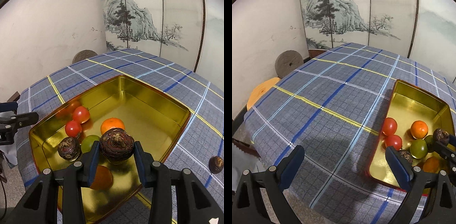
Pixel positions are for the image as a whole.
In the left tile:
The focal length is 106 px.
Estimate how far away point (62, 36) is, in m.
1.03
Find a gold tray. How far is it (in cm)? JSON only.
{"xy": [153, 89], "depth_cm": 19.8}
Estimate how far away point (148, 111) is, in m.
0.22
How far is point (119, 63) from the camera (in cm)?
40.7
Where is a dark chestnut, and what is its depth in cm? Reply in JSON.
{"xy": [117, 144], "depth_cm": 10.0}
